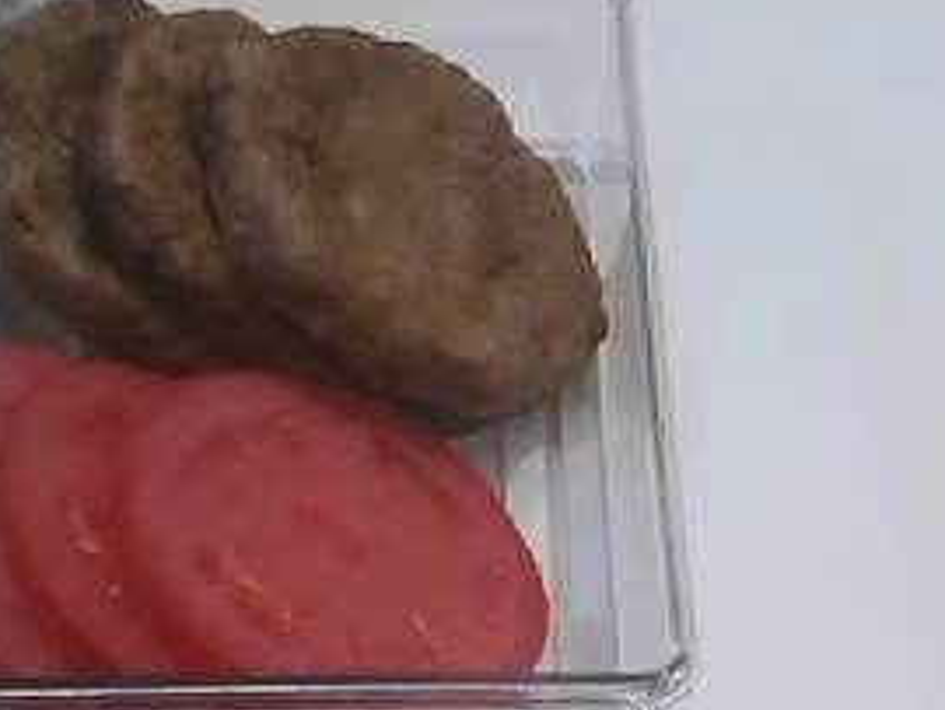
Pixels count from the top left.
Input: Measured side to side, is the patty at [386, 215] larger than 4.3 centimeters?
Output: Yes
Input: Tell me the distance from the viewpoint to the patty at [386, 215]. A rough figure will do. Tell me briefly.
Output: The distance between the lens and the patty at [386, 215] is 32 centimeters.
